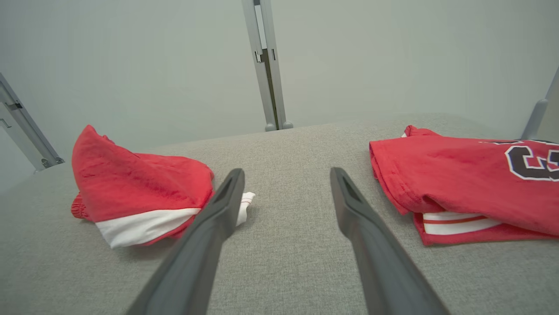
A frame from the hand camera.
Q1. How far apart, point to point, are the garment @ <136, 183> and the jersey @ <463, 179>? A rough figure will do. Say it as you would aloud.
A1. thirty-five centimetres

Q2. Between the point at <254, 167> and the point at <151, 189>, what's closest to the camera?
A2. the point at <151, 189>

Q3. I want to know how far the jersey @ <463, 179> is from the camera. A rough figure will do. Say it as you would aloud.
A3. twenty-two centimetres

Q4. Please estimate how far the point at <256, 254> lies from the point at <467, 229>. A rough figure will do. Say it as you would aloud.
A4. twenty centimetres

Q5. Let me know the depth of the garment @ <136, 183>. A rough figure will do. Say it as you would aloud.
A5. twenty-three centimetres

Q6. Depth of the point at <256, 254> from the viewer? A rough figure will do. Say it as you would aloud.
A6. twenty-two centimetres

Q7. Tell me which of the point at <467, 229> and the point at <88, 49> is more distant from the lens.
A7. the point at <88, 49>

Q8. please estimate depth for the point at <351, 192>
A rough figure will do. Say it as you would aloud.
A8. nine centimetres

